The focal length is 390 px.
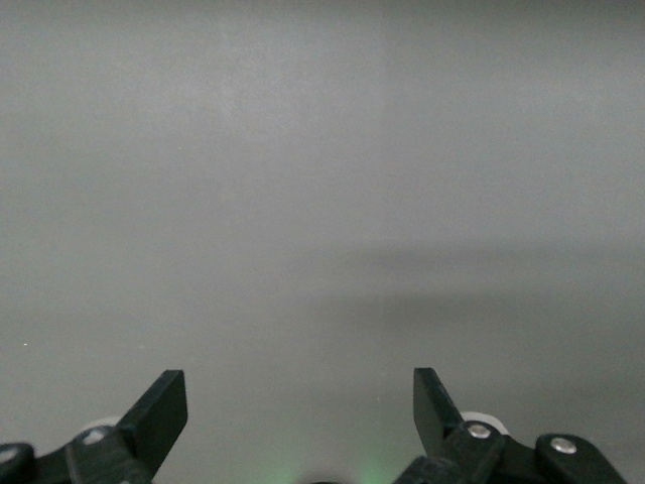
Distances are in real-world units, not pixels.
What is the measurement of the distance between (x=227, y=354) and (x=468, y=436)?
0.55 metres

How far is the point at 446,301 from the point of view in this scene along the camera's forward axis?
1.901 feet

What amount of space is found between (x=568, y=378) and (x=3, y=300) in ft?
2.90

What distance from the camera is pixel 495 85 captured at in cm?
51.4

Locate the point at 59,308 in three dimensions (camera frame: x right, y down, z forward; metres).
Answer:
(-0.410, 0.095, 0.597)

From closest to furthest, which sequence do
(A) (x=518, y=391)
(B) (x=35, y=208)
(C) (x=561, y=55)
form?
(C) (x=561, y=55)
(B) (x=35, y=208)
(A) (x=518, y=391)

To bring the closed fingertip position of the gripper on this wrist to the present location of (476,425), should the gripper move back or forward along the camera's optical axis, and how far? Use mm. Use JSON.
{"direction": "back", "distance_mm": 53}

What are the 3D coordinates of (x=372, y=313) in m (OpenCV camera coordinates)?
(0.070, 0.100, 0.586)

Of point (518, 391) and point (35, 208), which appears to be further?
point (518, 391)

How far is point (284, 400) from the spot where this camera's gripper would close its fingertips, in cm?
49.6

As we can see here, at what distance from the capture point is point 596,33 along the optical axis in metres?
0.50

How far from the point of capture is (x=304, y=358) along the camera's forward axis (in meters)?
0.60

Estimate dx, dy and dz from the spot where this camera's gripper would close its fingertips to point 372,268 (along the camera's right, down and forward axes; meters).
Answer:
(0.079, -0.030, 0.407)

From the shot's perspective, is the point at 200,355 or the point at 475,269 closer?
the point at 475,269

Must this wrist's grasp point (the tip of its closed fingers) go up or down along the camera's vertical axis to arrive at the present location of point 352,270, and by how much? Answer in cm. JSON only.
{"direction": "up", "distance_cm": 2.7}

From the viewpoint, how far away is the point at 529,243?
1.832ft

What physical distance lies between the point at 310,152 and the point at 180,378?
432 mm

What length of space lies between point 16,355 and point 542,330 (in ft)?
2.69

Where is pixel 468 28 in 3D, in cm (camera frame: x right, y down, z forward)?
(18.4, -28.1, 50.0)

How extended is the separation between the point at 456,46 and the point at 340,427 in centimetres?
58.4

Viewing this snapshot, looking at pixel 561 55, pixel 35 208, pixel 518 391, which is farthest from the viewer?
pixel 518 391

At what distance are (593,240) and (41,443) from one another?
927mm

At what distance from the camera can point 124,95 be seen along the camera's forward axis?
52.7cm

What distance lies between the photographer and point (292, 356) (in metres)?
0.60

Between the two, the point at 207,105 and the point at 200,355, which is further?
the point at 200,355

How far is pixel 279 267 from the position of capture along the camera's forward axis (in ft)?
1.89

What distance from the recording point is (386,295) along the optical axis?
1.902 ft
